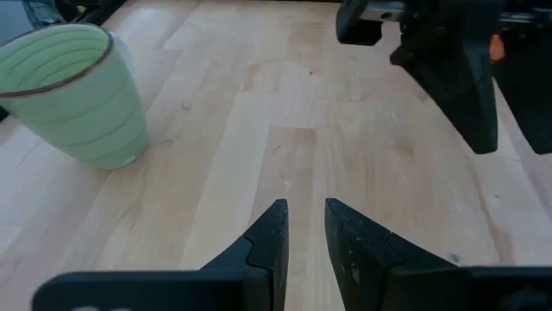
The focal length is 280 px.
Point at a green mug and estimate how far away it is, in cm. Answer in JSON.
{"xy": [70, 92], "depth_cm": 18.1}
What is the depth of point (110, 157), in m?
0.242
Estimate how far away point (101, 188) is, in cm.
25.0
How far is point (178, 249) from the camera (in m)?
0.214
